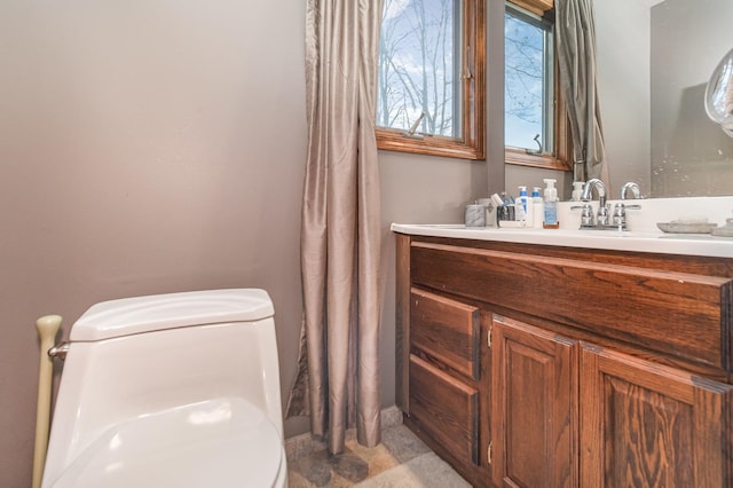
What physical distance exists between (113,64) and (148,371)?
89 centimetres

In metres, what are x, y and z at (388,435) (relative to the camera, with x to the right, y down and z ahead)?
(0.10, 0.82, 1.38)

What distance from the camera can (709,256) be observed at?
0.56 meters

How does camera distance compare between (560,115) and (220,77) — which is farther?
(560,115)

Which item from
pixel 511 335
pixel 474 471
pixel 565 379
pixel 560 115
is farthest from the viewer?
pixel 560 115

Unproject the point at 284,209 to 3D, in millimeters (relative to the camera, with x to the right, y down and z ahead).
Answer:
(-304, -130, 1198)

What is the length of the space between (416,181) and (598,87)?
0.78 meters

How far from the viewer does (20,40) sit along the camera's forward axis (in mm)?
865

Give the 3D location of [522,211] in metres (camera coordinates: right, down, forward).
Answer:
(0.64, -0.13, 1.33)

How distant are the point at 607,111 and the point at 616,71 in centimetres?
14

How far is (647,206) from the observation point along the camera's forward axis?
3.46 ft

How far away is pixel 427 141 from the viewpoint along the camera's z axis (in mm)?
1503

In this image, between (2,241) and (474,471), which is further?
(474,471)

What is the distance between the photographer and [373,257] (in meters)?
1.20

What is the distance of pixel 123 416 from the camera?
0.78m

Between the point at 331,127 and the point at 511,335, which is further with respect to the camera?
the point at 331,127

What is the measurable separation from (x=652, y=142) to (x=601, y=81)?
33 centimetres

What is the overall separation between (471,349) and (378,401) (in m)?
0.43

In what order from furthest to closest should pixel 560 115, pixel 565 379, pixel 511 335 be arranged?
pixel 560 115 > pixel 511 335 > pixel 565 379

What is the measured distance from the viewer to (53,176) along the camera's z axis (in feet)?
2.98

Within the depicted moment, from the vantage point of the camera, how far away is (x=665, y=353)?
61 centimetres

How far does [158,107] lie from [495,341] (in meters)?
1.26

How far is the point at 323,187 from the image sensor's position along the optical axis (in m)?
1.17
